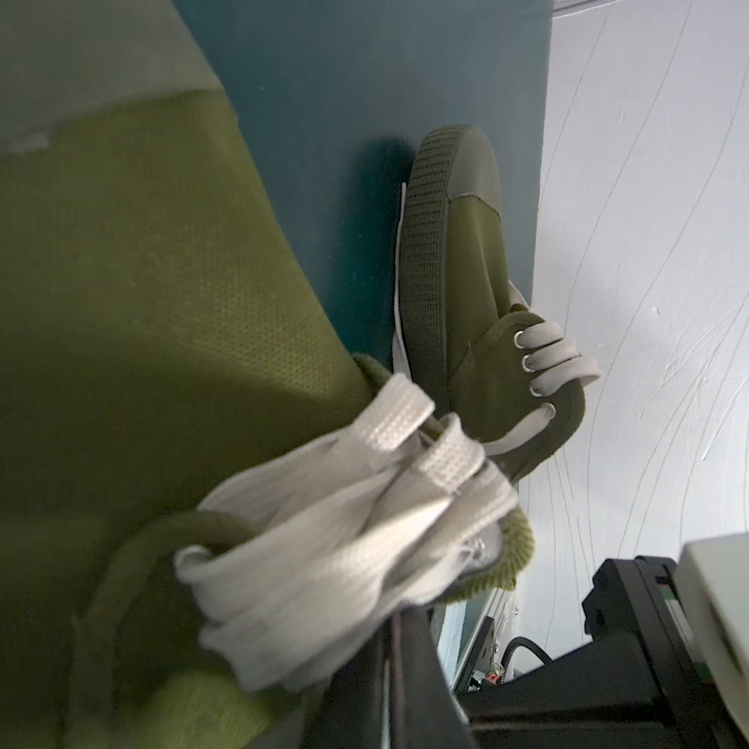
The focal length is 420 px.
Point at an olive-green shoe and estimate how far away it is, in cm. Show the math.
Location: (495, 362)
Endpoints: (410, 176), (546, 457)
Apparent size = sqrt((546 - 410)^2 + (457 - 176)^2) = 312 px
Actual size: about 14.9 cm
Depth = focal length * actual size / apparent size = 420 * 14.9 / 312 = 20.1 cm
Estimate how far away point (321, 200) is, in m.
0.166
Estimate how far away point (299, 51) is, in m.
0.146
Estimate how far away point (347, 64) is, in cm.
16.9
